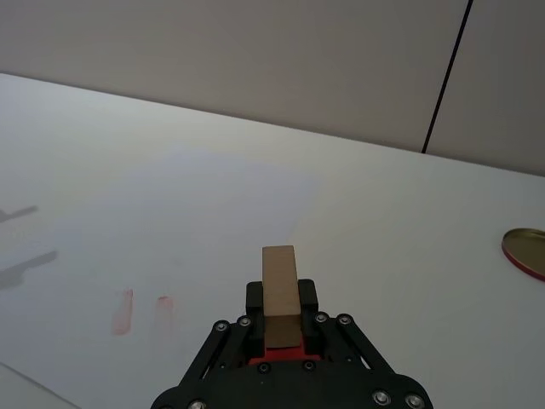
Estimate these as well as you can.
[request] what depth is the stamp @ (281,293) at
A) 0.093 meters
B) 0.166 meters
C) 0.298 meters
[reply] B)
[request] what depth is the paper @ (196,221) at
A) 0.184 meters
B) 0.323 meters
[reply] B)
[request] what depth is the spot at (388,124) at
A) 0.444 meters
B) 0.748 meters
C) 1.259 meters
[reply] A)
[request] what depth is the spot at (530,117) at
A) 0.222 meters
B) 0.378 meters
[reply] B)
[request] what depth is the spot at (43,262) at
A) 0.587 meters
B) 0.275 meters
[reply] B)
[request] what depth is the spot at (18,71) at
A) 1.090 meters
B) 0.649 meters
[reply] B)
